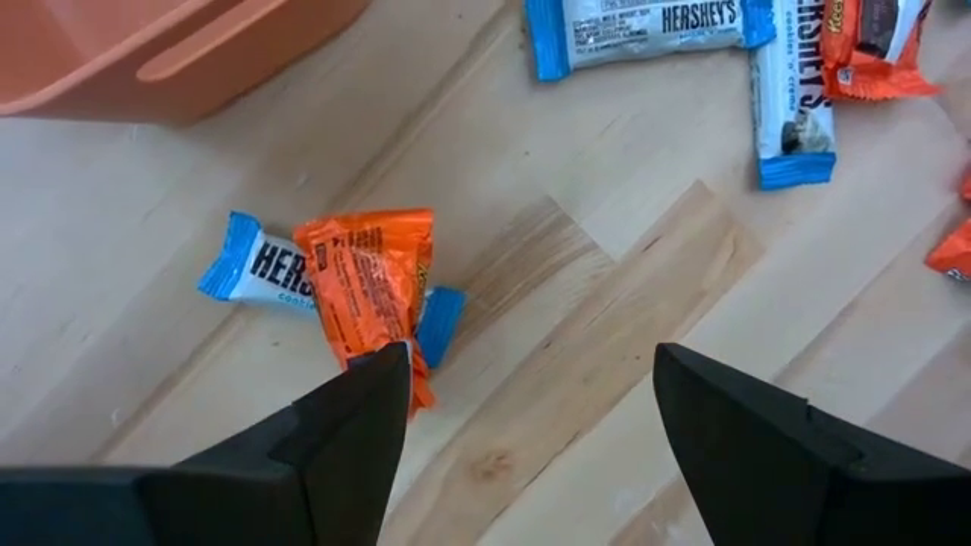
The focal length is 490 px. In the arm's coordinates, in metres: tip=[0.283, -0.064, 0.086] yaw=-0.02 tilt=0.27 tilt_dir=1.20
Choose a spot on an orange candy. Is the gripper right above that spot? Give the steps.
Orange candy: pixel (366, 249)
Going straight down, the gripper lands at: (493, 303)
Gap right in the picture ≈ -0.046 m
Gap up in the picture ≈ 0.023 m
Picture right, in the arm's axes = (cos(yaw), sin(yaw)) = (cos(-0.02), sin(-0.02)) = (1.000, -0.020)
Picture up, in the arm's axes = (-sin(yaw), cos(yaw)) = (0.020, 1.000)
Move = gap right × picture right + gap up × picture up = -0.046 × (1.000, -0.020) + 0.023 × (0.020, 1.000) = (-0.046, 0.024) m
Goal = tip + move = (0.283, -0.064) + (-0.046, 0.024) = (0.237, -0.040) m
Length of the move = √((-0.046)² + 0.024²) = 0.052 m
Lined up (within 0.02 m)? 0.052 ≥ 0.02, so no
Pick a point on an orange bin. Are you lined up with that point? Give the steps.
Orange bin: pixel (106, 59)
Going straight down, the gripper lands at: (493, 303)
Gap right in the picture ≈ -0.095 m
Gap up in the picture ≈ 0.068 m
Picture right, in the arm's axes = (cos(yaw), sin(yaw)) = (cos(-0.02), sin(-0.02)) = (1.000, -0.020)
Picture up, in the arm's axes = (-sin(yaw), cos(yaw)) = (0.020, 1.000)
Move = gap right × picture right + gap up × picture up = -0.095 × (1.000, -0.020) + 0.068 × (0.020, 1.000) = (-0.094, 0.070) m
Goal = tip + move = (0.283, -0.064) + (-0.094, 0.070) = (0.189, 0.006) m
Length of the move = √((-0.094)² + 0.070²) = 0.117 m
Lined up (within 0.02 m)? 0.117 ≥ 0.02, so no
